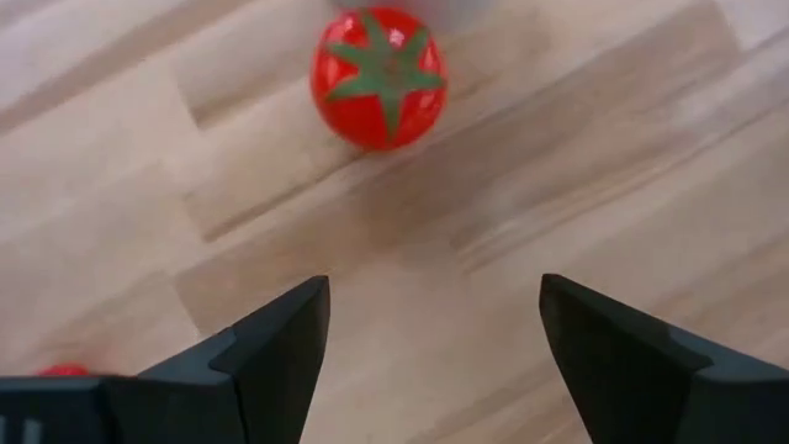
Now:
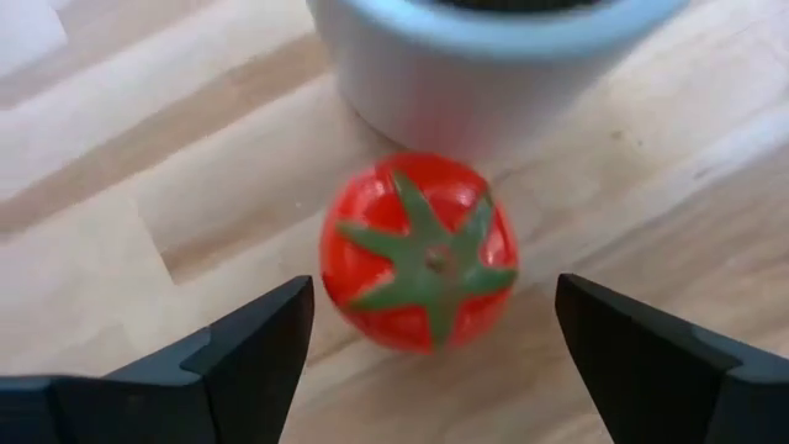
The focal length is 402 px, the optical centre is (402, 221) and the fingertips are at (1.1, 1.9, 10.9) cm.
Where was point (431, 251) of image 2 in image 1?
[385, 61]
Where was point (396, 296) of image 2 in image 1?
[361, 89]
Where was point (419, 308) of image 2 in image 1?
[377, 98]
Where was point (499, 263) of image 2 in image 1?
[432, 71]
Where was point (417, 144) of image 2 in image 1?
[378, 6]
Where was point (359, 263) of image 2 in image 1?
[337, 70]
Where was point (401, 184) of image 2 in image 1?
[365, 19]
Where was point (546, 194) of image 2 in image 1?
[481, 59]
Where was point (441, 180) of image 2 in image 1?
[393, 18]
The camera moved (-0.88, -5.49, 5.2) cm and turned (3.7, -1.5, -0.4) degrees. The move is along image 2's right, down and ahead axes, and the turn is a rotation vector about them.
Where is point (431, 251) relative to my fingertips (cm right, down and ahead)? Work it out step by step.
In image 1: (385, 61)
Lens distortion: small
With the camera's turn undone = (385, 61) rotated by (-3.7, 1.5, 0.4) degrees = (397, 90)
Parallax in y = 90 - 251 = -161 px
Pixels from centre = 90 - 221 = -131 px
Depth = (focal length · move down - pixels from centre · move ahead) / parallax = (402 · (-5.49) - (-131) · 5.2) / (-161) = (-2206.98 - (-681.2)) / (-161) = -1525.78 / (-161) = 9.5 cm
Right of the camera = (x - centre x) · depth / focal length = (431 - 402) · 9.5 / 402 = 0.7 cm
Down from the camera = (y - centre y) · depth / focal length = (251 - 221) · 9.5 / 402 = 0.7 cm
From the fingertips = (right, down, depth) - fingertips = (0.7, 0.7, 9.5) - (1.1, 1.9, 10.9) = (-0.4, -1.2, -1.4) cm
Would closing now pinch that exact spot? maybe
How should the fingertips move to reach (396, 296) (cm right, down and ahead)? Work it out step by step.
In image 1: (361, 89)
Lens distortion: small
With the camera's turn undone = (361, 89) rotated by (-3.7, 1.5, 0.4) degrees = (373, 117)
Parallax in y = 117 - 296 = -179 px
Pixels from centre = 117 - 221 = -104 px
Depth = (focal length · move down - pixels from centre · move ahead) / parallax = (402 · (-5.49) - (-104) · 5.2) / (-179) = (-2206.98 - (-540.8)) / (-179) = -1666.18 / (-179) = 9.3 cm
Right of the camera = (x - centre x) · depth / focal length = (396 - 402) · 9.3 / 402 = -0.1 cm
Down from the camera = (y - centre y) · depth / focal length = (296 - 221) · 9.3 / 402 = 1.7 cm
From the fingertips = (right, down, depth) - fingertips = (-0.1, 1.7, 9.3) - (1.1, 1.9, 10.9) = (-1.2, -0.2, -1.6) cm
Would closing now pinch that exact spot? yes
